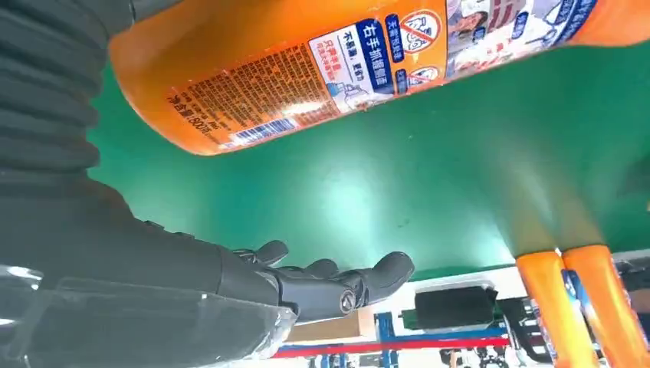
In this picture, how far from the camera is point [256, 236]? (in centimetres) 50.0 centimetres
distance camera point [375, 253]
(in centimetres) 59.8 centimetres
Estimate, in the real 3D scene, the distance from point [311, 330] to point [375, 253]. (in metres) 0.360 metres
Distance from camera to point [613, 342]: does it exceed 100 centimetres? No
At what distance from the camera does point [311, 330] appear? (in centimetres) 83.2 centimetres
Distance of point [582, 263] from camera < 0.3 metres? No
